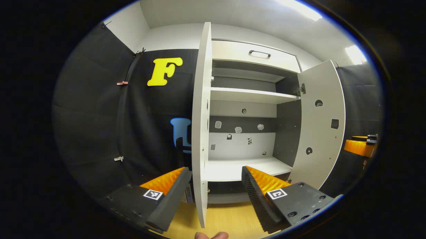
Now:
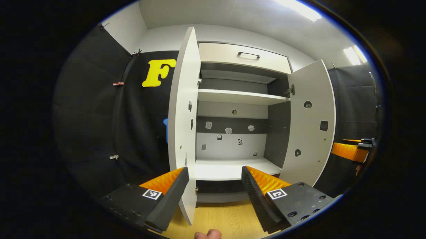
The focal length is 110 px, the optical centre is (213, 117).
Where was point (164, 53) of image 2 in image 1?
[169, 51]
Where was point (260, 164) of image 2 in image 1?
[268, 163]
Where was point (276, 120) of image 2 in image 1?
[285, 119]
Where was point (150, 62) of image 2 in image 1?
[155, 61]
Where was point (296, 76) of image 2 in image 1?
[306, 75]
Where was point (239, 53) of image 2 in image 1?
[250, 51]
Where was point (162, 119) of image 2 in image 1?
[169, 118]
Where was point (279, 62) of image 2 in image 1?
[289, 61]
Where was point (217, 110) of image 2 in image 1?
[227, 109]
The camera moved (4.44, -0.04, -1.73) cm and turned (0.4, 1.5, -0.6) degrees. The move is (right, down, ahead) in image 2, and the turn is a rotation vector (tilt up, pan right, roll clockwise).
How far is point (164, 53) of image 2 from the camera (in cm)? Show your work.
Same point in image 1: (169, 51)
Lens distortion: too large to triangulate
Estimated depth ≈ 82.5 cm
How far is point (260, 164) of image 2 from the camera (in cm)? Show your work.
Same point in image 1: (268, 163)
Lens distortion: too large to triangulate
Estimated depth ≈ 62.6 cm
